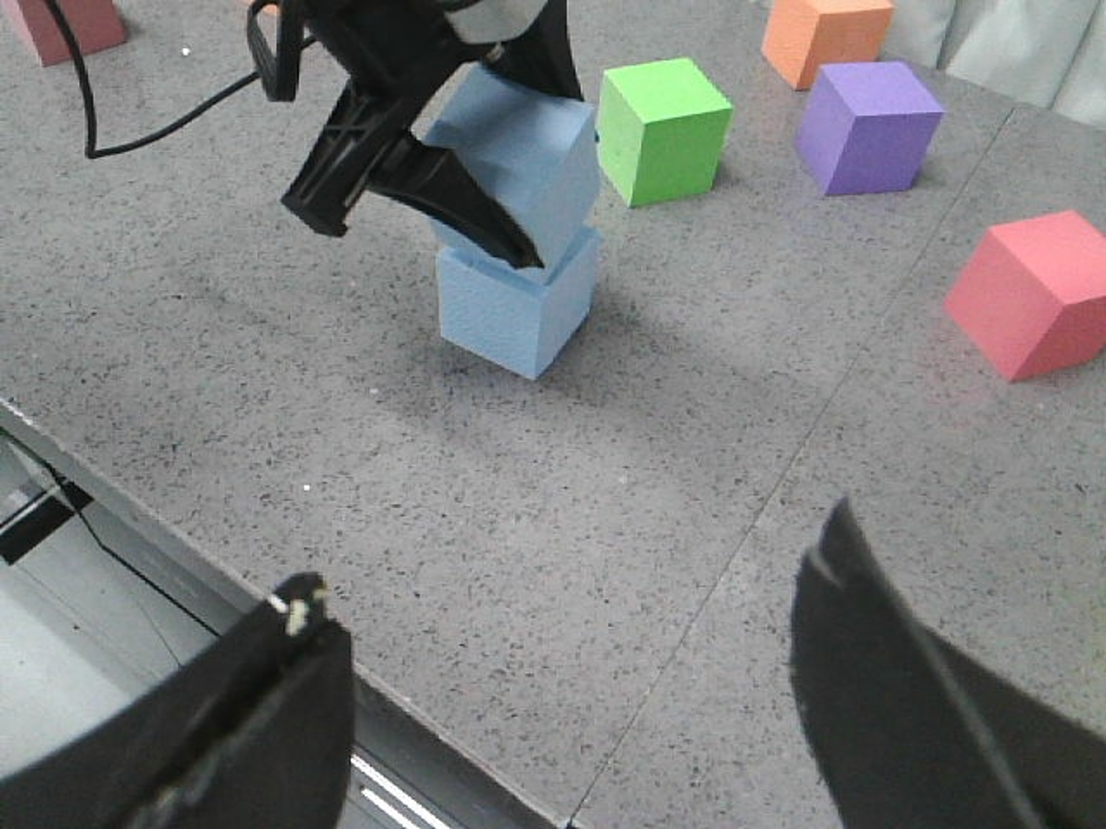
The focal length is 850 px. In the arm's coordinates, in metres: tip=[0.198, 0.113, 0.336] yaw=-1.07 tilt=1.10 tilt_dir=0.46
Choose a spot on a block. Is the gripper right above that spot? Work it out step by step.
Block: pixel (1027, 297)
Going straight down, the gripper lands: below the picture
Gap right in the picture ≈ 0.255 m
Gap up in the picture ≈ 0.279 m
Picture right, in the arm's axes = (cos(yaw), sin(yaw)) = (cos(-1.07), sin(-1.07)) = (0.480, -0.877)
Picture up, in the arm's axes = (-sin(yaw), cos(yaw)) = (0.877, 0.480)
Move = gap right × picture right + gap up × picture up = 0.255 × (0.480, -0.877) + 0.279 × (0.877, 0.480) = (0.367, -0.090) m
Goal = tip + move = (0.198, 0.113) + (0.367, -0.090) = (0.565, 0.023) m
Length of the move = √(0.367² + (-0.090)²) = 0.378 m
Lined up (within 0.02 m)? 0.378 ≥ 0.02, so no
